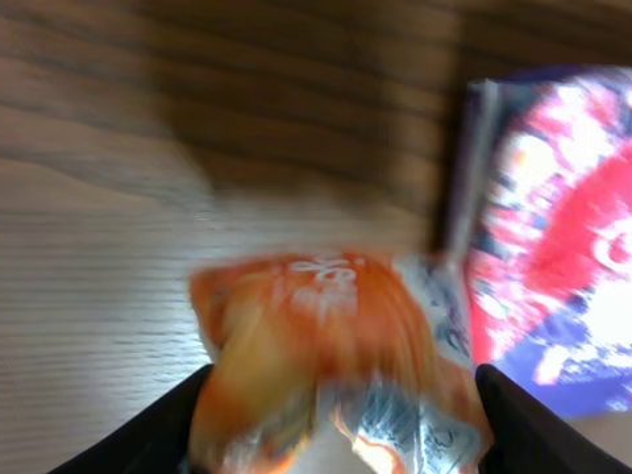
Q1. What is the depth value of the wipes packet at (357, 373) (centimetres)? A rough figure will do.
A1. approximately 8cm

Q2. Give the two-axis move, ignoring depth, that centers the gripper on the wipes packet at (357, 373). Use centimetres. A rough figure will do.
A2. 0cm to the right / 1cm up

